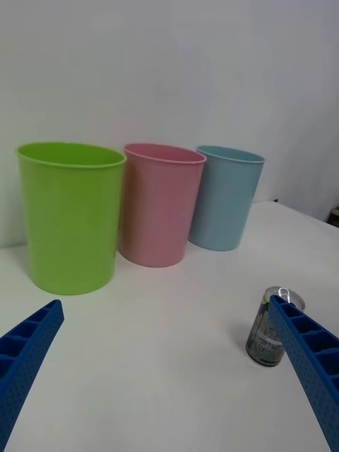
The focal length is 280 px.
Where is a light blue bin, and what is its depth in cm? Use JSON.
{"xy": [224, 198], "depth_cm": 58.8}
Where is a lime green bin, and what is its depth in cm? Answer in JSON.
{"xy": [69, 215], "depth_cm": 39.0}
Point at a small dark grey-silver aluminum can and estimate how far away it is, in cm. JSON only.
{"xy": [267, 338], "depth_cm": 35.2}
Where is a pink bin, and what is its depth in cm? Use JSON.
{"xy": [159, 203], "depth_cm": 48.9}
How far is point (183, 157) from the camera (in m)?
0.580
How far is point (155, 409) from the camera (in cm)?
30.2
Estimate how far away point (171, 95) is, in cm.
60.7
